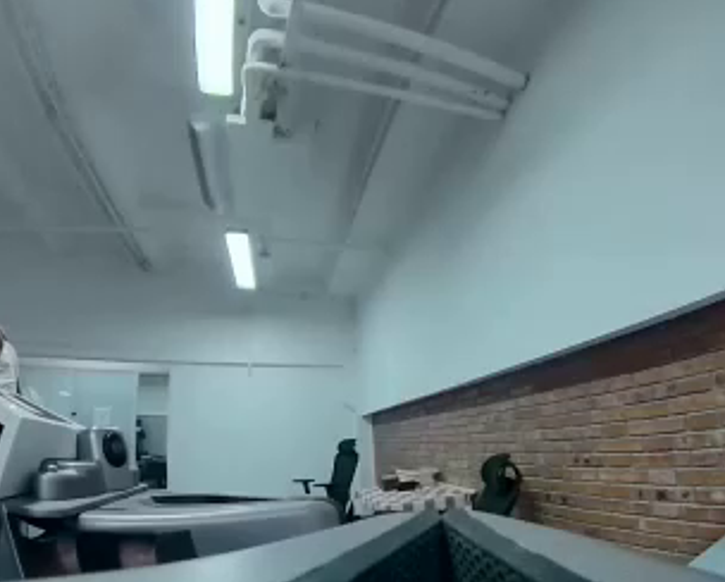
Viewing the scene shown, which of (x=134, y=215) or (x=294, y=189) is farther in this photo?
(x=134, y=215)

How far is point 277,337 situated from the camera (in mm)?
4885

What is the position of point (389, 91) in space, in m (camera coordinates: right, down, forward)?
(0.104, -0.990, 1.704)

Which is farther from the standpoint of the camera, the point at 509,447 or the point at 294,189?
the point at 294,189

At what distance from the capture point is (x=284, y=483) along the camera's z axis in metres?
4.205

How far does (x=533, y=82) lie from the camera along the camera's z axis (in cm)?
155.1

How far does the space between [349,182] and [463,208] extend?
133.0 centimetres

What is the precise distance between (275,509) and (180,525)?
0.123 ft

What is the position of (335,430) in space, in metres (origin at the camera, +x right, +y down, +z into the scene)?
(-0.408, 1.832, 4.600)

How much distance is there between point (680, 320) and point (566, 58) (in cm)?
123.5

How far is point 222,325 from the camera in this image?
4766 millimetres

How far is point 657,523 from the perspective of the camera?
788 mm

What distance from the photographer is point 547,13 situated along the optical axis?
144.3cm

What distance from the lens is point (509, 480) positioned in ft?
4.508

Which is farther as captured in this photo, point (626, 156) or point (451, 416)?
point (451, 416)

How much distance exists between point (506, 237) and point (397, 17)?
1.431 meters

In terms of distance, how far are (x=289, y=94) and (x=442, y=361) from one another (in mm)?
2074

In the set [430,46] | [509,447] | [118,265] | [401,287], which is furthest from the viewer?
[118,265]

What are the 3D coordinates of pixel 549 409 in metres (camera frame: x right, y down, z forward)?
(0.843, 0.537, 1.428)

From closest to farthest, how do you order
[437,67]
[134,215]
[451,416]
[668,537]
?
[668,537]
[437,67]
[451,416]
[134,215]

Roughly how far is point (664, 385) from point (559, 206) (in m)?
0.817

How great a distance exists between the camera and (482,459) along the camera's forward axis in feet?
6.335

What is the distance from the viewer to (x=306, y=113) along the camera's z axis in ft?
7.228
